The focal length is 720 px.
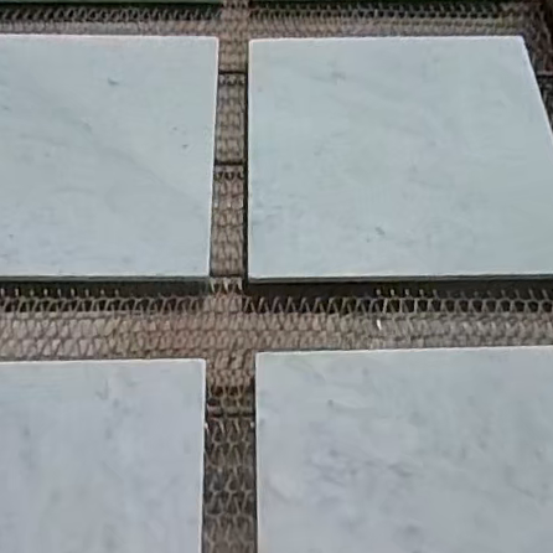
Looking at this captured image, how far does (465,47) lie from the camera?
30.05 inches

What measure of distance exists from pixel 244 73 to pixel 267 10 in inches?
3.90

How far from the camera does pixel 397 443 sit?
0.561 meters

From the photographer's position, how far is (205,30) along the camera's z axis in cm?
79.6

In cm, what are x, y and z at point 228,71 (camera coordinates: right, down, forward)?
(-5.2, -22.6, 77.0)

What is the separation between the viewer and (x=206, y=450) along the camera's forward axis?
569mm

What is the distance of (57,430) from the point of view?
0.559m

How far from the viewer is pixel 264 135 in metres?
0.688

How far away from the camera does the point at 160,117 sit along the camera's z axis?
70.8cm

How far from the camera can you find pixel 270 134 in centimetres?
68.7

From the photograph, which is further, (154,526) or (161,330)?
(161,330)

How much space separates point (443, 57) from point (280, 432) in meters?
0.442

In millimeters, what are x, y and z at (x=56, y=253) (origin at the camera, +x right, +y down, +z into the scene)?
(-193, -21, 628)

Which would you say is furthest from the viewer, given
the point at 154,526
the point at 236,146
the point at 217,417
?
the point at 236,146

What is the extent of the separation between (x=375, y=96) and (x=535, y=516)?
413 mm

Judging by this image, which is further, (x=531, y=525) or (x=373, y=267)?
(x=373, y=267)

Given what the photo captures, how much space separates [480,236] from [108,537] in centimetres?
39.5

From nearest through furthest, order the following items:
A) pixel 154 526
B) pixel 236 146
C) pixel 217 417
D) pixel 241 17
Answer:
pixel 154 526
pixel 217 417
pixel 236 146
pixel 241 17

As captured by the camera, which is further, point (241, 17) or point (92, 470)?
point (241, 17)

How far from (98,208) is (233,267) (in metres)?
0.135

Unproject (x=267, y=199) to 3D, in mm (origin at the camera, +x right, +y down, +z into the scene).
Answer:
(-9, -73, 660)

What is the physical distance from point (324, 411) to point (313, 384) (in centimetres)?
2.3

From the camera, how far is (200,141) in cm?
69.4
